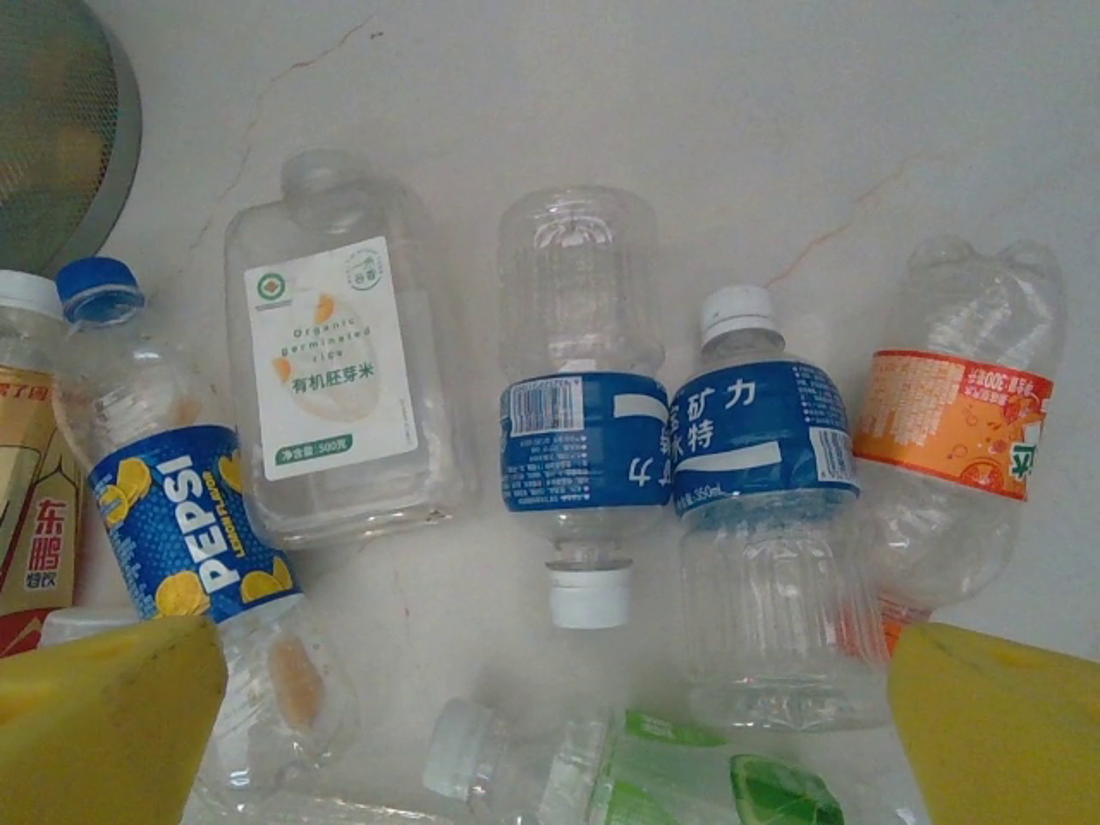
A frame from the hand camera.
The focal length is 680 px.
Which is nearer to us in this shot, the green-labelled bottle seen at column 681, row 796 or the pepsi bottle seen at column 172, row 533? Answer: The green-labelled bottle, it seems.
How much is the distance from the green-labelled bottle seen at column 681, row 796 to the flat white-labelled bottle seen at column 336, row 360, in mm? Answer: Looks like 193 mm.
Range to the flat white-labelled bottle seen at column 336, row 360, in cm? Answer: 25.7 cm or so.
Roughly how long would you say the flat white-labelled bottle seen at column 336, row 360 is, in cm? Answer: Probably 16.6 cm.
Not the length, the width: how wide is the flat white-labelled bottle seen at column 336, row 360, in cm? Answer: About 8.7 cm across.
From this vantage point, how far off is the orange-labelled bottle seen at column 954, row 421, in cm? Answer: It's 22.4 cm away.
